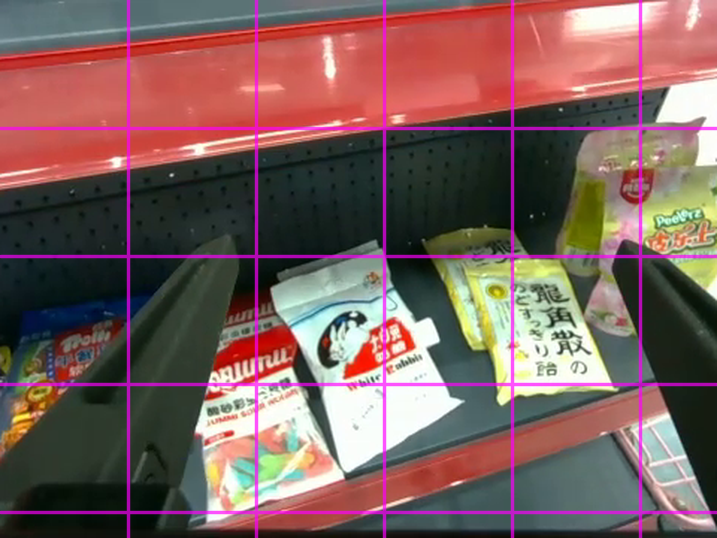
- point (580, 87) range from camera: 19.8 centimetres.
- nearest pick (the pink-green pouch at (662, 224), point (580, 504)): The pink-green pouch at (662, 224).
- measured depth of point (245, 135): 18.0 centimetres.
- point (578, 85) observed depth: 19.7 centimetres.
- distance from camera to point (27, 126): 16.7 centimetres.
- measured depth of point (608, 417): 52.8 centimetres.
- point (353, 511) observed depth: 47.6 centimetres.
